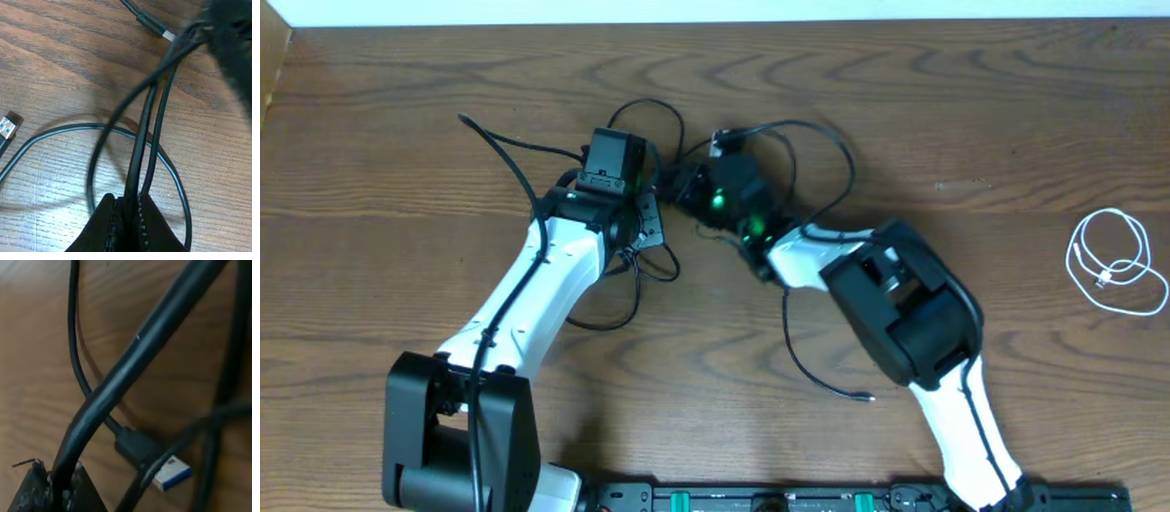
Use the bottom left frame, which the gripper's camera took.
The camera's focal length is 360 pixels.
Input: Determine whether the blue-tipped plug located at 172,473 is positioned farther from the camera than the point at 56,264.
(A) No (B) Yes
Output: (A) No
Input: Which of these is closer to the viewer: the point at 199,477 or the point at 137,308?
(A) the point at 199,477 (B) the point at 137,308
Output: (A) the point at 199,477
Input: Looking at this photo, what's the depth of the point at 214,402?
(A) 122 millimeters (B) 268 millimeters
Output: (A) 122 millimeters
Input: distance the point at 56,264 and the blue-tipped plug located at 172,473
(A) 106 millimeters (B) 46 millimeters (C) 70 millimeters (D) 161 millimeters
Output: (D) 161 millimeters
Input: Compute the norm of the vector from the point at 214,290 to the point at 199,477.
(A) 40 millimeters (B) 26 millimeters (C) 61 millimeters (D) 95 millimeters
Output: (C) 61 millimeters
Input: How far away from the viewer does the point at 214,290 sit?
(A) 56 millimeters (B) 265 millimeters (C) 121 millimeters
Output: (C) 121 millimeters
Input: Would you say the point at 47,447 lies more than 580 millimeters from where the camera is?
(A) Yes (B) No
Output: (B) No
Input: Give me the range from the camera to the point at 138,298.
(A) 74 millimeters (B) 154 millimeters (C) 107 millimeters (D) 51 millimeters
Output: (B) 154 millimeters
